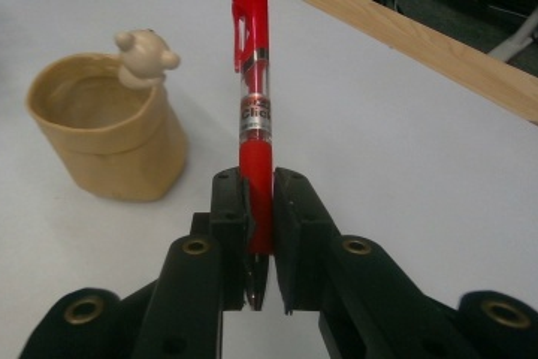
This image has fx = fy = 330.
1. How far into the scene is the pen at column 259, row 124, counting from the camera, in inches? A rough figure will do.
4 inches.
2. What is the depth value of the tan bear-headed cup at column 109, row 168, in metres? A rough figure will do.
0.19 metres.
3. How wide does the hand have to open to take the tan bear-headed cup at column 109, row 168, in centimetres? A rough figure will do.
7 centimetres.
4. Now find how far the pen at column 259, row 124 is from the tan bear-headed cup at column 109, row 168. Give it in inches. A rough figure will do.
5 inches.
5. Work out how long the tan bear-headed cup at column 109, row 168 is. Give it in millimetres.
105 millimetres.
